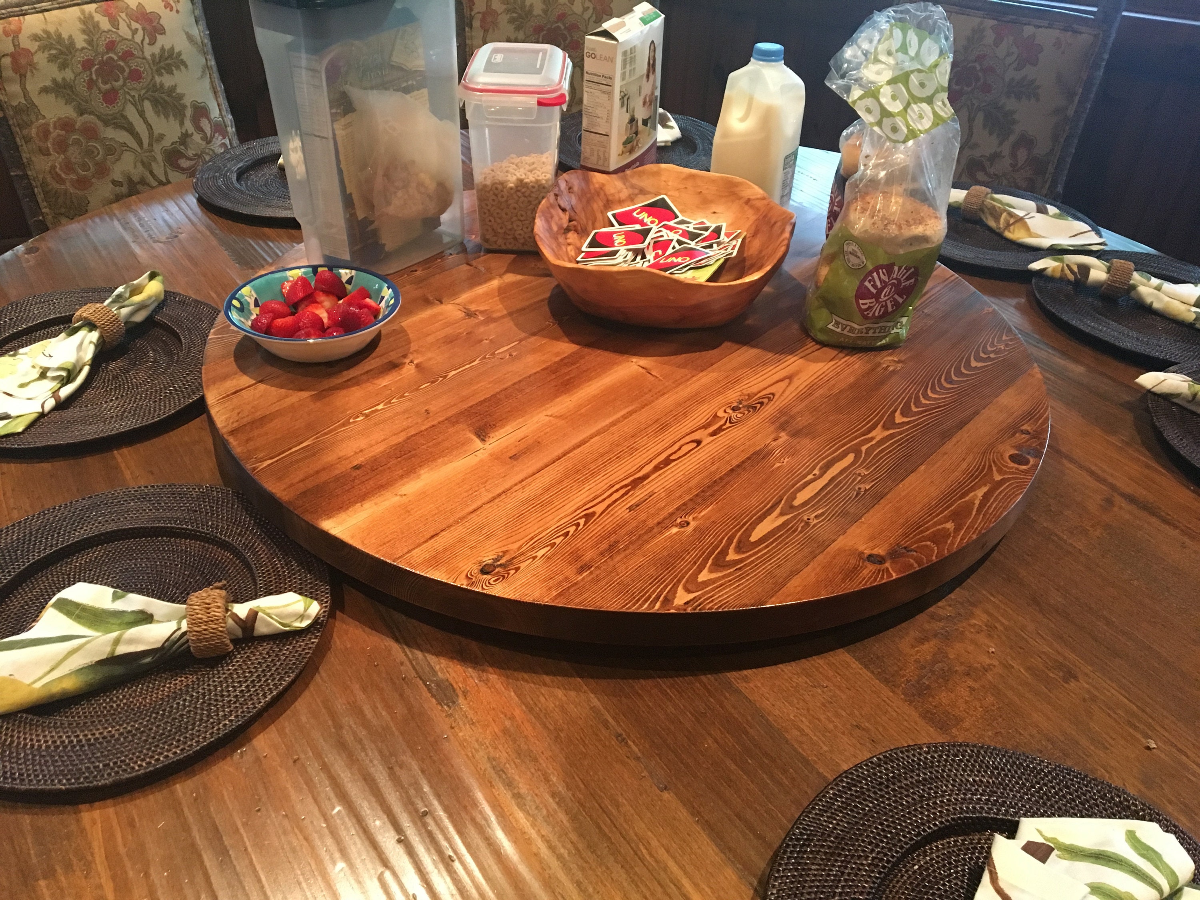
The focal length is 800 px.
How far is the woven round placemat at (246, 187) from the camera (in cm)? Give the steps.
Opposite edges: (193, 182), (287, 183)
Physical size ≈ 17.4 cm
Size in pixels = √((287 − 193)² + (183 − 182)²) = 94 px
Depth = focal length × physical size / size in pixels = 800 × 17.4 / 94 = 148.1 cm
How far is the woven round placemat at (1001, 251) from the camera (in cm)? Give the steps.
Opposite edges: (947, 213), (1101, 237)
Physical size ≈ 26.7 cm
Size in pixels = √((1101 − 947)² + (237 − 213)²) = 156 px
Depth = focal length × physical size / size in pixels = 800 × 26.7 / 156 = 136.9 cm
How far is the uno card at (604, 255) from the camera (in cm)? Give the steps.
Opposite edges: (576, 258), (634, 255)
Physical size ≈ 8.0 cm
Size in pixels = √((634 − 576)² + (258 − 255)²) = 58 px
Depth = focal length × physical size / size in pixels = 800 × 8.0 / 58 = 110.3 cm
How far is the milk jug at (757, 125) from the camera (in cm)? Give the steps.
Opposite edges: (774, 42), (750, 182)
Physical size ≈ 22.1 cm
Size in pixels = √((774 − 750)² + (182 − 42)²) = 142 px
Depth = focal length × physical size / size in pixels = 800 × 22.1 / 142 = 124.5 cm
